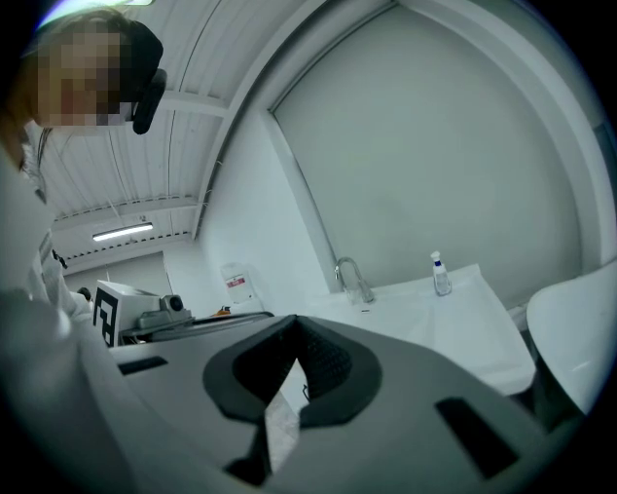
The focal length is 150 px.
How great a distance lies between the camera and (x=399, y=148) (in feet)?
1.90

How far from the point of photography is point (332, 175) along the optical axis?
0.85m

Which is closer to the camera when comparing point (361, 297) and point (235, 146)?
point (361, 297)

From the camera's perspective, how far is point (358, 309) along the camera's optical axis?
2.054 feet

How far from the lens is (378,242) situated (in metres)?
0.76

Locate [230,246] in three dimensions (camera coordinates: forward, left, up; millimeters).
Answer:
(1712, 982, 12)

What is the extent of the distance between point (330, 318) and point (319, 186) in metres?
0.79

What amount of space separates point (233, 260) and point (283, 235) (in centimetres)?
108.7

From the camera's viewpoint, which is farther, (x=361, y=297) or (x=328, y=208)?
(x=328, y=208)

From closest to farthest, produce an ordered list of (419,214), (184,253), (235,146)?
(419,214) → (235,146) → (184,253)

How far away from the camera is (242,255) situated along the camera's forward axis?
4.973ft

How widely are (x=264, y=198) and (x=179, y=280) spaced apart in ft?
10.94

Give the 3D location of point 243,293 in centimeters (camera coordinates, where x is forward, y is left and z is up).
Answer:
(141.0, 66.8, -48.5)

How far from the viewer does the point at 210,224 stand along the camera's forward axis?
6.951ft

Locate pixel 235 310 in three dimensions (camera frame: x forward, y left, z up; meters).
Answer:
(1.321, 0.737, -0.639)

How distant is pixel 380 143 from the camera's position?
632 mm

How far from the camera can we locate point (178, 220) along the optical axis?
8.353 ft

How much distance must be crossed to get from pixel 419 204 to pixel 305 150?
81.3 cm

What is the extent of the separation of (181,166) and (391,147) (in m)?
2.32

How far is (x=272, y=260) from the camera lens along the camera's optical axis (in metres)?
1.17

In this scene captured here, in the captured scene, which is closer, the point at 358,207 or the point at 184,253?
the point at 358,207

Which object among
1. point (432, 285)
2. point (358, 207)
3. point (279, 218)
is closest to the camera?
point (432, 285)

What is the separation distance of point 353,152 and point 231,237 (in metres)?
1.55
